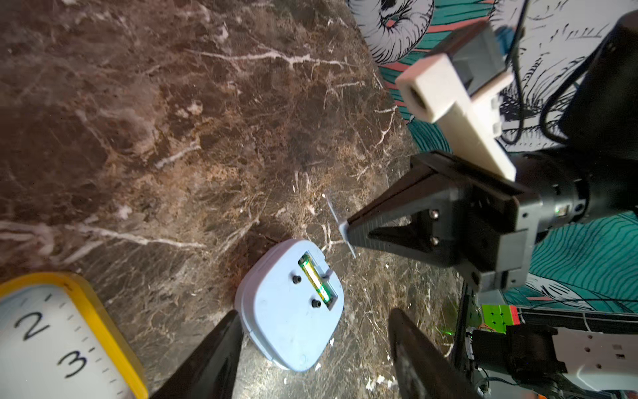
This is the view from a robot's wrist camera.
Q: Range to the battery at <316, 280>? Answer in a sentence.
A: The battery at <316, 280> lies at roughly 8.4 in from the camera.
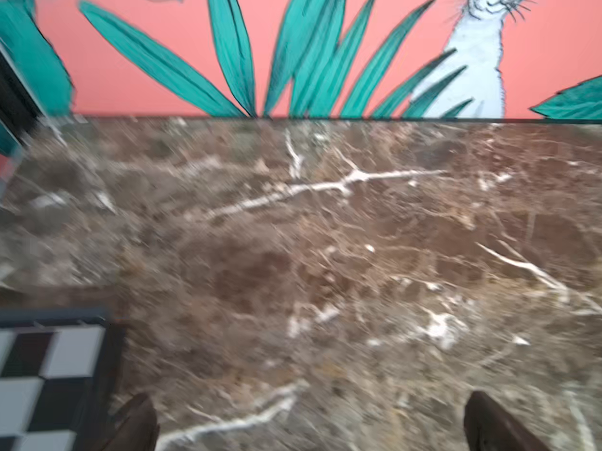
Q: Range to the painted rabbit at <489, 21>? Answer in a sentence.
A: The painted rabbit at <489, 21> lies at roughly 14.3 in from the camera.
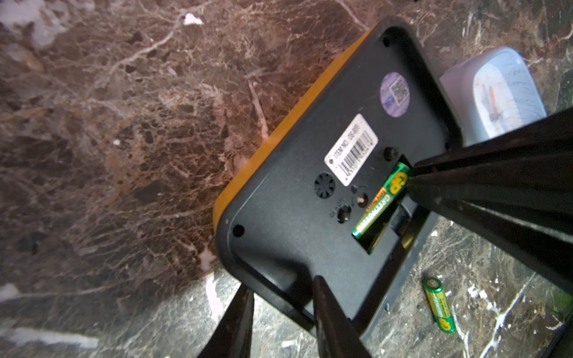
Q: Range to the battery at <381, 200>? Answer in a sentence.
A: The battery at <381, 200> lies at roughly 4.3 in from the camera.
